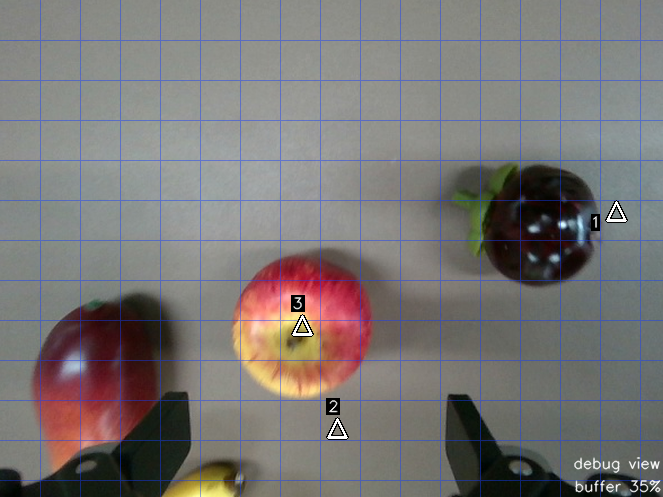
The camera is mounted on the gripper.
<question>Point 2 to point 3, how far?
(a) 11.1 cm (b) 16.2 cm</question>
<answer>(a)</answer>
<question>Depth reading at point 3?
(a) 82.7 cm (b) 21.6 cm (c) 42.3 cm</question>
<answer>(b)</answer>
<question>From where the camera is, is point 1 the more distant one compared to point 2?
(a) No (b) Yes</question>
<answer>(a)</answer>
